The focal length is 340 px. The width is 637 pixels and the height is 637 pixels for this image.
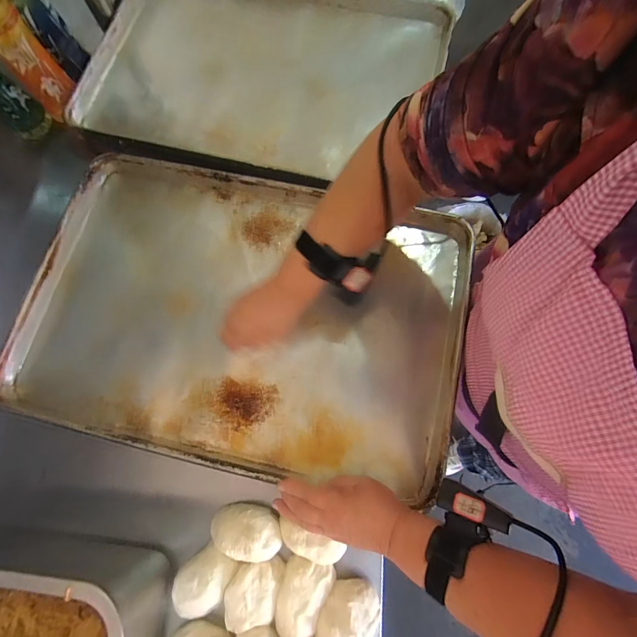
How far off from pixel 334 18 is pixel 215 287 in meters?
0.57

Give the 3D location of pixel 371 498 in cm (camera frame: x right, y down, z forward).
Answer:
(5.8, 19.8, 36.9)

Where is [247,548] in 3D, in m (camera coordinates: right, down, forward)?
(-0.084, 0.272, 0.402)

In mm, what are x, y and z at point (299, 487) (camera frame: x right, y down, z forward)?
(-22, 196, 392)

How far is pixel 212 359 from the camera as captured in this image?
47.0cm

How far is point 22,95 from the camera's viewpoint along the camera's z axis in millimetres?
569

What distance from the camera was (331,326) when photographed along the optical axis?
0.48m

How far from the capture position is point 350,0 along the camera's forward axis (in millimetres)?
642

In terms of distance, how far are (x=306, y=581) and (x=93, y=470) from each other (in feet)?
1.38

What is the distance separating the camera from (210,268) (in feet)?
1.69

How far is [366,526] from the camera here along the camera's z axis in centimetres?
36.1

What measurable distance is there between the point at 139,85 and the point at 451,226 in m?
0.62

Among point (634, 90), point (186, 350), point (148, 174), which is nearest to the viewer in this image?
point (634, 90)

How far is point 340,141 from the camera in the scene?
59.0 cm

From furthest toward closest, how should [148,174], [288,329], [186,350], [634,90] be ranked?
[148,174] > [186,350] > [288,329] > [634,90]

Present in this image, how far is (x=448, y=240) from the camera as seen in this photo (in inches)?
19.74

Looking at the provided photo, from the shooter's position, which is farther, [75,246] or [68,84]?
[68,84]

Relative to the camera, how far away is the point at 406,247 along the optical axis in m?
0.51

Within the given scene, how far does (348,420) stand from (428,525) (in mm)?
151

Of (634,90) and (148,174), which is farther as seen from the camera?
(148,174)

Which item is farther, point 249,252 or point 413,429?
point 249,252

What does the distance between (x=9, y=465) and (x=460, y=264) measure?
0.76 metres

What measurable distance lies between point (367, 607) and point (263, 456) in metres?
0.21
